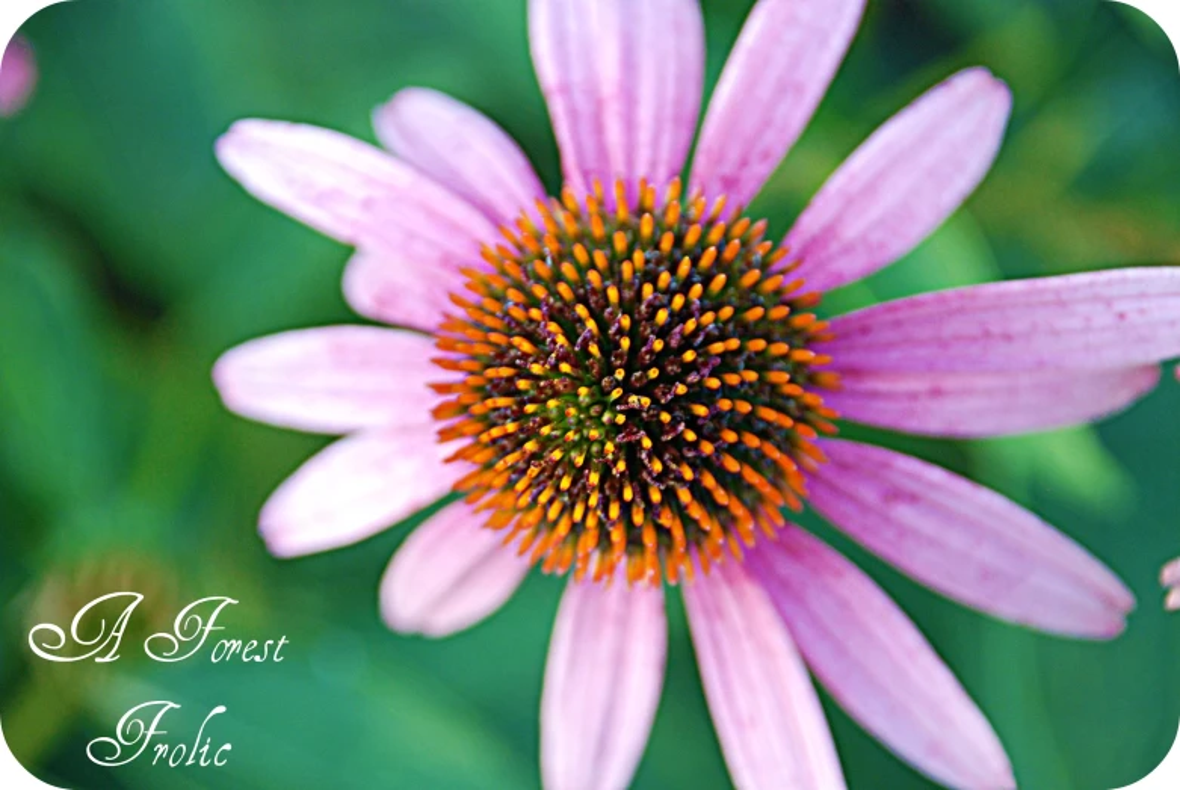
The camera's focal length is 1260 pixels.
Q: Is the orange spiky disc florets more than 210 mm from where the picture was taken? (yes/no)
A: No
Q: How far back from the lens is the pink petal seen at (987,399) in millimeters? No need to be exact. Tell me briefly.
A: I'd say 103 mm.
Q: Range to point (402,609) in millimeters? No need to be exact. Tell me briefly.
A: Looks like 110 mm.
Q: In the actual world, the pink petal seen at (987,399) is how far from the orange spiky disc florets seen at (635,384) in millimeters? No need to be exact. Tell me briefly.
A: Best guess: 30 mm.
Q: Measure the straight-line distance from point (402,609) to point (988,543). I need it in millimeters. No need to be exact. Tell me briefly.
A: Just about 50 mm.
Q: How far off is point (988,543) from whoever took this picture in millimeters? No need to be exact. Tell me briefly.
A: 104 mm or so.
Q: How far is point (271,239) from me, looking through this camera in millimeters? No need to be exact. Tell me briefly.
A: 108 mm, roughly.
